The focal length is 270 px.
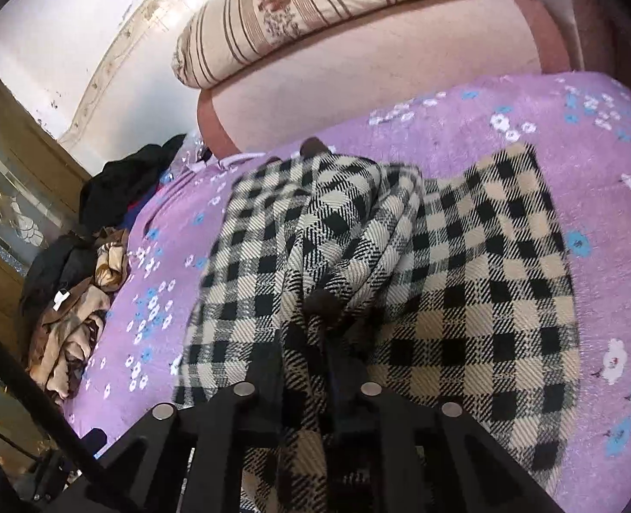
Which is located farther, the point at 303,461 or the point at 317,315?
the point at 317,315

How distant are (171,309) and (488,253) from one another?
13.80 inches

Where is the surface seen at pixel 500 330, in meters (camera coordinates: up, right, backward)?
(-0.030, 0.080, -0.090)

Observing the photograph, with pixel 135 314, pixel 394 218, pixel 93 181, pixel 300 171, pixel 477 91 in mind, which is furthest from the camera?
pixel 93 181

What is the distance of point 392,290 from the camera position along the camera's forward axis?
0.455ft

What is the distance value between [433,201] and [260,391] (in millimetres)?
163

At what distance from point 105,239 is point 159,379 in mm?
520

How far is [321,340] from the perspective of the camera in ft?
0.340

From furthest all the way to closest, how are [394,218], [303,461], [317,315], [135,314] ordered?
[135,314] → [394,218] → [317,315] → [303,461]

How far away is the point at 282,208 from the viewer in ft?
0.561

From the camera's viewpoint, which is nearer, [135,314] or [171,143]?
[135,314]

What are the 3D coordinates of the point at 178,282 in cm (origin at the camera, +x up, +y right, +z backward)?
(-3.6, -19.8, -34.5)

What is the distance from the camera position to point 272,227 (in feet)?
0.547

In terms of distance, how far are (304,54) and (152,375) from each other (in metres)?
0.527

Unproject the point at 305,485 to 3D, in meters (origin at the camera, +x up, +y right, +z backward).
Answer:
(-0.071, -0.002, -0.060)

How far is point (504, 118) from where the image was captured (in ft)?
0.695

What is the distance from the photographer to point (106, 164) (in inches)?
25.96

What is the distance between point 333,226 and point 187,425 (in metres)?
0.106

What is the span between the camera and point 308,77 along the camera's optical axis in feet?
1.244

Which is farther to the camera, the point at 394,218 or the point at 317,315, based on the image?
the point at 394,218

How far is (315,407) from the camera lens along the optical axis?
0.269 feet

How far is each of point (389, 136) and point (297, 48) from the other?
24.0 centimetres

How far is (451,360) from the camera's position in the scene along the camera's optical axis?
0.321 feet
